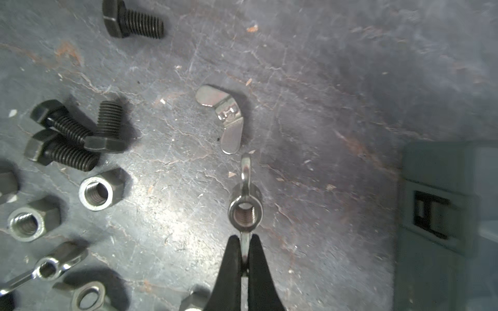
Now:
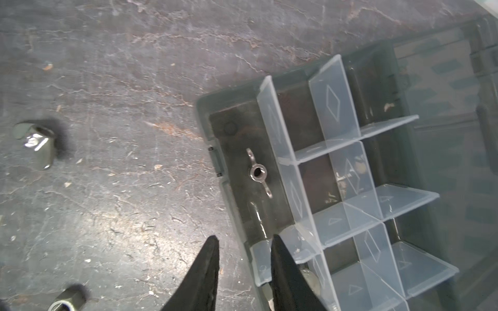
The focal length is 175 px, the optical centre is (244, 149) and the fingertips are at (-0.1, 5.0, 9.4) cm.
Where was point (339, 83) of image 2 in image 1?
out of view
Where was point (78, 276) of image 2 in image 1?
[211, 281]
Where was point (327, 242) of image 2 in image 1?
out of view
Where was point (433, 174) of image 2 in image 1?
out of view
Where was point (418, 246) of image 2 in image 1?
out of view
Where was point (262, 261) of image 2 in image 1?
out of view
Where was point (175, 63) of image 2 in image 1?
[388, 72]
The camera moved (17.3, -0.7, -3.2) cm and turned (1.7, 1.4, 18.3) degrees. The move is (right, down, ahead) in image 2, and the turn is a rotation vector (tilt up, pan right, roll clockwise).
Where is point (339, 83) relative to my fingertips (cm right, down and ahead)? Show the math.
Match in image 1: out of view, so can't triangulate
Depth by eye: about 15.9 cm
Right of the camera: about 8.6 cm
Down from the camera: about -5.6 cm
Offset = (right, down, depth) - fingertips = (8.6, -5.6, 15.9) - (-0.1, 5.0, 9.4) = (8.7, -10.6, 6.5) cm
Is that point where the fingertips would close? no
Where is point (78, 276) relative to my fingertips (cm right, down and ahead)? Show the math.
Match in image 1: (211, 281)
Lens distortion: small
With the camera's turn undone = (211, 281) rotated by (-1.7, -1.4, -18.3) degrees = (251, 294)
Disparity in x = 251 - 78 = 173 px
Pixels from centre = 251 - 244 = 7 px
Depth = (focal length * move right - pixels from centre * move ahead) / disparity = (175 * 17.3 - 7 * (-3.2)) / 173 = (3027.5 - (-22.4)) / 173 = 3049.9 / 173 = 17.6 cm
Right of the camera: about -16.8 cm
Down from the camera: about 12.1 cm
Offset = (right, down, depth) - fingertips = (-16.8, 12.1, 17.6) - (-0.1, 5.0, 9.4) = (-16.7, 7.1, 8.2) cm
Is that point where the fingertips would close? no
